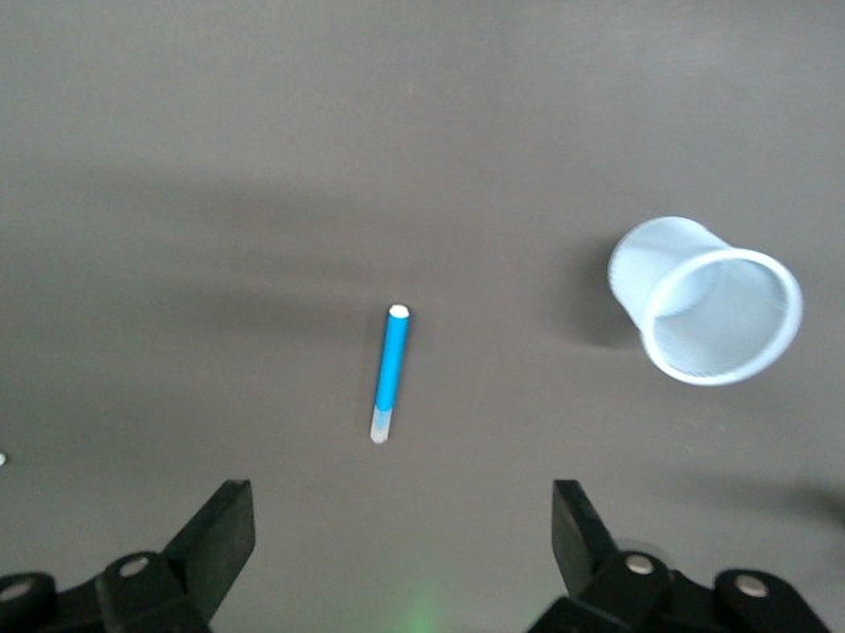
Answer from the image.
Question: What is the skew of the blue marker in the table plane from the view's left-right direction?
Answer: 80 deg

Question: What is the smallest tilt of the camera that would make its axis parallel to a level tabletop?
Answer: 66 deg

